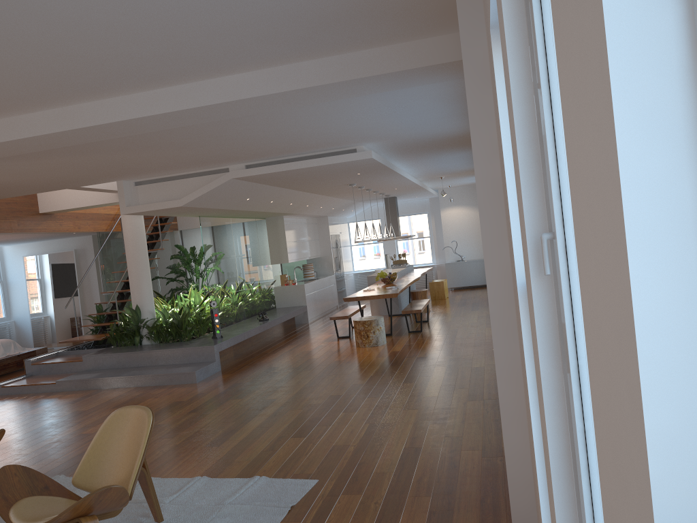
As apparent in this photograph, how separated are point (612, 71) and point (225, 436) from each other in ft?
17.5

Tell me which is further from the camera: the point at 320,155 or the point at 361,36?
the point at 320,155

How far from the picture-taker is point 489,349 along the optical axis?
25.5 ft

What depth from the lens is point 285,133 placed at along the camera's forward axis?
5.98m

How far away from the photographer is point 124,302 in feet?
34.4

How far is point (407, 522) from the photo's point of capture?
332 centimetres

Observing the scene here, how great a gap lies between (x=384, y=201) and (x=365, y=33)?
39.9 ft

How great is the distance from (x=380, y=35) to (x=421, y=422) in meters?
3.09

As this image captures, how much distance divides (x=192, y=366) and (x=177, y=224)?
6.23 meters

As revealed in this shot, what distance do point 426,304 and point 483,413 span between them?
5.19m

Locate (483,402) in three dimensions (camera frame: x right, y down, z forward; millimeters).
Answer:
(1217, 1266, 5438)

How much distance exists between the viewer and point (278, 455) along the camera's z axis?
464 cm

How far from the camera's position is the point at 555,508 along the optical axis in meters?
1.46

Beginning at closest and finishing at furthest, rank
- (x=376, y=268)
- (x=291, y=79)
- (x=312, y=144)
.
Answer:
(x=291, y=79)
(x=312, y=144)
(x=376, y=268)

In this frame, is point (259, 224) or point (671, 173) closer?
point (671, 173)

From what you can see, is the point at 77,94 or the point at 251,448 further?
the point at 251,448

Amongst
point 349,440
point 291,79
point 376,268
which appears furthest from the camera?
point 376,268

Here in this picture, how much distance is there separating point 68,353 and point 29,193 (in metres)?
2.71

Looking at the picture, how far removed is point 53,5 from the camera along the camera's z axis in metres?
2.77

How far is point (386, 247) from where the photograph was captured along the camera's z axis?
17195 millimetres

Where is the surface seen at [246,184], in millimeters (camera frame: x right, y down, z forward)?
(-1381, -1042, 8138)

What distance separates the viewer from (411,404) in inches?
222

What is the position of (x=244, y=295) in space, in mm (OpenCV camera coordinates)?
(-1918, 635, 11154)
